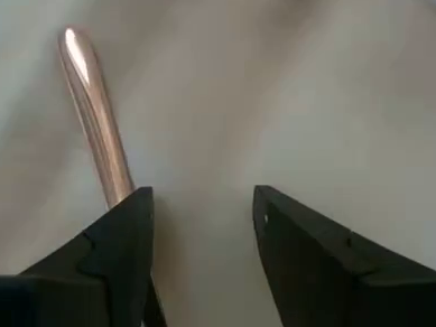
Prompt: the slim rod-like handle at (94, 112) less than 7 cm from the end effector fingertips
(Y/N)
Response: Y

